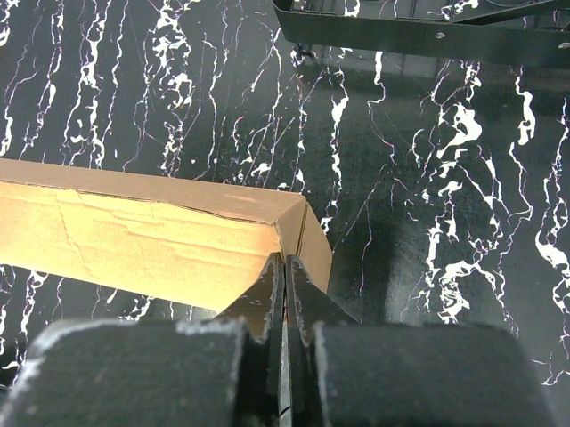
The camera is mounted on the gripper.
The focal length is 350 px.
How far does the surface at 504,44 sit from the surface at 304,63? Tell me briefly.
Close to 18.9 cm.
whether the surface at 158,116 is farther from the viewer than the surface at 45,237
Yes.
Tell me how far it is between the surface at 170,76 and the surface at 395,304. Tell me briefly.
~35.8 cm
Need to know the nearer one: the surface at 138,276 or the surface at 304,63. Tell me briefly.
Looks like the surface at 138,276.
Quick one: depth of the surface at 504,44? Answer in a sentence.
The depth is 29.1 cm.
